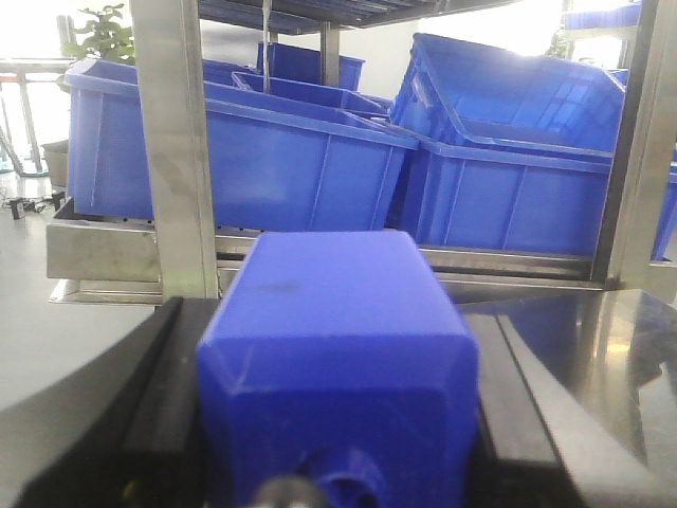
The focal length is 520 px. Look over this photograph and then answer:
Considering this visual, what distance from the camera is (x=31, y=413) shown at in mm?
72

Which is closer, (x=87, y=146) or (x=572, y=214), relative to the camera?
(x=87, y=146)

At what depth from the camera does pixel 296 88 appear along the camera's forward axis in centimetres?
128.7

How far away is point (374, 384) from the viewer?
73mm

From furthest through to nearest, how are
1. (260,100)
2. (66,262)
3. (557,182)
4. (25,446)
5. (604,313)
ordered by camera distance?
(260,100)
(557,182)
(604,313)
(66,262)
(25,446)

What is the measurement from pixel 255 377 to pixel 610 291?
824mm

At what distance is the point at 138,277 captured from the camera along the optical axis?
64.0cm

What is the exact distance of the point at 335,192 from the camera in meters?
0.766

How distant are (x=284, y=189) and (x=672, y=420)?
51.5 cm

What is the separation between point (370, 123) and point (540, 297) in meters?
0.409

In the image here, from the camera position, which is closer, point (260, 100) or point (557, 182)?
point (557, 182)

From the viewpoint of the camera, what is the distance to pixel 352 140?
0.746 m

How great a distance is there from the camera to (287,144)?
71.4cm

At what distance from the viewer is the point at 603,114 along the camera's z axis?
1.033 m

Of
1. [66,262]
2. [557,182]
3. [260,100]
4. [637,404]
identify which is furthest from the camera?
[260,100]

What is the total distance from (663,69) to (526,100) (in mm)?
403

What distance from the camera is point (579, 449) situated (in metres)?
0.072

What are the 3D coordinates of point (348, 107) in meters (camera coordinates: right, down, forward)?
(0.056, -0.311, 1.311)

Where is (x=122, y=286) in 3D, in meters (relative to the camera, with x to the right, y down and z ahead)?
(-0.252, 0.068, 0.649)

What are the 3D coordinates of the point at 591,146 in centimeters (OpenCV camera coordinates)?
(53.1, -16.9, 105.2)

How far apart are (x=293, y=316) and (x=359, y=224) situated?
71.2cm

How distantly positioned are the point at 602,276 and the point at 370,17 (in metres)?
1.548

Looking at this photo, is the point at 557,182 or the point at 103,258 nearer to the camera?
the point at 103,258
